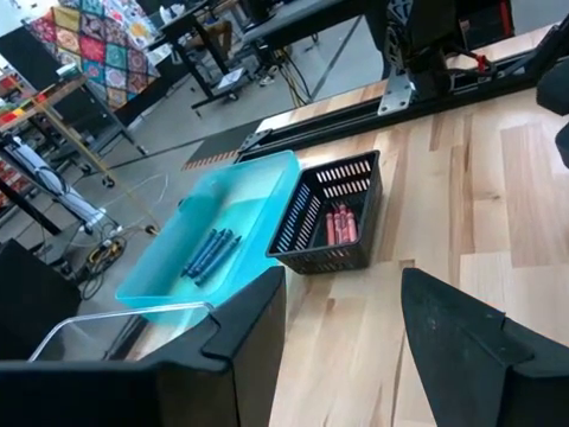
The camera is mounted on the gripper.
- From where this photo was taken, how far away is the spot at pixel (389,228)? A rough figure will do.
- The depth is 17in.
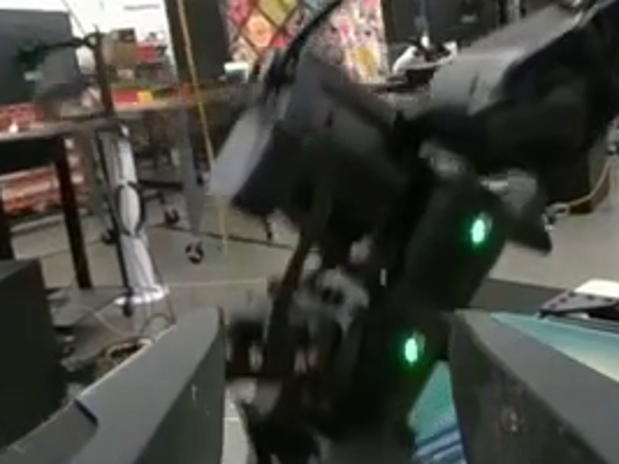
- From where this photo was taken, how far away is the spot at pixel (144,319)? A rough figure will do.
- The depth is 139in.
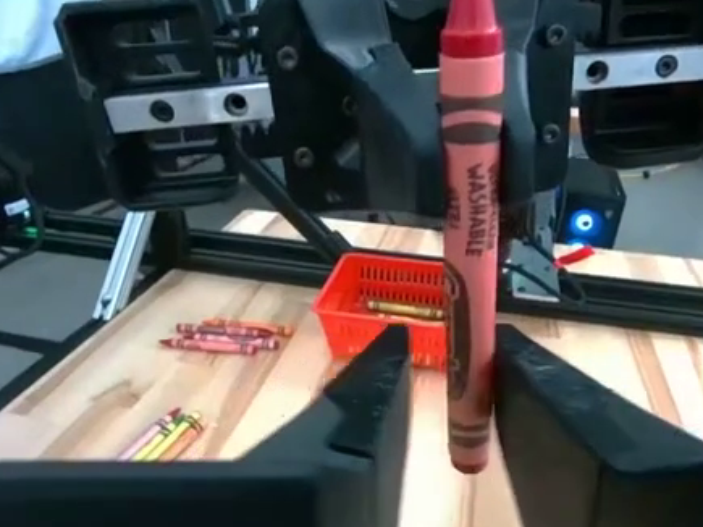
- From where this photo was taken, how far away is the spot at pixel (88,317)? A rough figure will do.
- The depth is 23in.
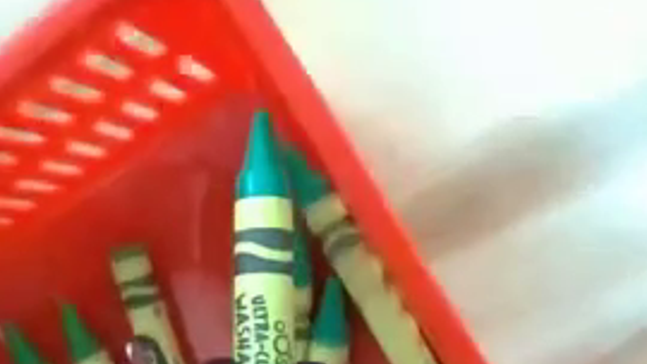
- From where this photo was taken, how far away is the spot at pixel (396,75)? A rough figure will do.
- The depth is 6in.
